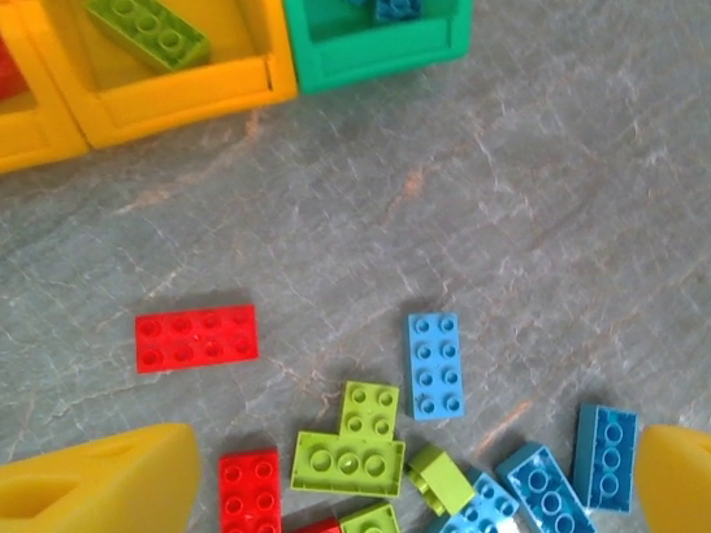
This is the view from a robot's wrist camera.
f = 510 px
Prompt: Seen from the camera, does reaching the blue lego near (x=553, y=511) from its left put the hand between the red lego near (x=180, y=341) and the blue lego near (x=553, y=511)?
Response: yes

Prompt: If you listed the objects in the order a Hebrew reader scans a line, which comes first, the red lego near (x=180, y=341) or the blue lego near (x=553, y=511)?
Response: the blue lego

